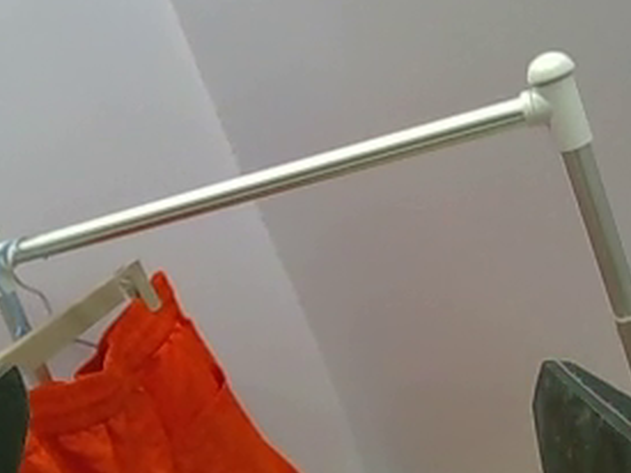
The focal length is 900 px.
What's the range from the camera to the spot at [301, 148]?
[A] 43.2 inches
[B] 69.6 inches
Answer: A
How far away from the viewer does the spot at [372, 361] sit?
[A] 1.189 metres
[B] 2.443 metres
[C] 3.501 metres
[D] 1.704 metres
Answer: A
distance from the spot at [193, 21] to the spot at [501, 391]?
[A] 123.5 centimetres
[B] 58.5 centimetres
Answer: B
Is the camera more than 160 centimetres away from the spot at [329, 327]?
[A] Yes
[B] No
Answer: B
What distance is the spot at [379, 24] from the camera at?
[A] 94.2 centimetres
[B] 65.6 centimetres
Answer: A
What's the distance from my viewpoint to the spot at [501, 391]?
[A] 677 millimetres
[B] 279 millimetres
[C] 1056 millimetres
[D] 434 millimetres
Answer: C
